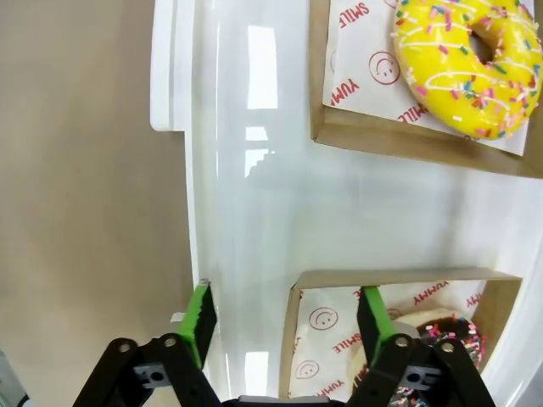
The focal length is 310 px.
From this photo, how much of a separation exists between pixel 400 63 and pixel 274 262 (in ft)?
0.403

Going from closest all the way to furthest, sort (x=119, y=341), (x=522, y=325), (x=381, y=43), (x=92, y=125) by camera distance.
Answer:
1. (x=119, y=341)
2. (x=381, y=43)
3. (x=92, y=125)
4. (x=522, y=325)

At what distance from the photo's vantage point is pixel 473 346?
148 millimetres

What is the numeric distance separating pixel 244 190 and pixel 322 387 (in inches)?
6.08

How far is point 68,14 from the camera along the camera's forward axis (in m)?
0.133

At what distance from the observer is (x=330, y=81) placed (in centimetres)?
13.8

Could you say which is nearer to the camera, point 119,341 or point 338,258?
point 119,341

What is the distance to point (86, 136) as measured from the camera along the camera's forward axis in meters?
0.156

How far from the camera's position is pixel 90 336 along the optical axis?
0.198m

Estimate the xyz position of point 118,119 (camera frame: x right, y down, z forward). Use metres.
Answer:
(-0.087, -0.051, 0.153)

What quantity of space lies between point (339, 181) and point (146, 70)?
120 mm

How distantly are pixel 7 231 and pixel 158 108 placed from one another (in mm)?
174

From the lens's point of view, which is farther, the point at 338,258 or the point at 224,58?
the point at 338,258

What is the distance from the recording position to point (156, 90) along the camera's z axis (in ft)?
0.406

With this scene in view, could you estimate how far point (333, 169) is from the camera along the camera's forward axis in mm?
155

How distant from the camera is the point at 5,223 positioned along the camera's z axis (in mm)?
173

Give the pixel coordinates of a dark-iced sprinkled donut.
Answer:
[441,335]

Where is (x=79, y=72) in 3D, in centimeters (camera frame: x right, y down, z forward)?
(-11.5, -8.2, 14.4)
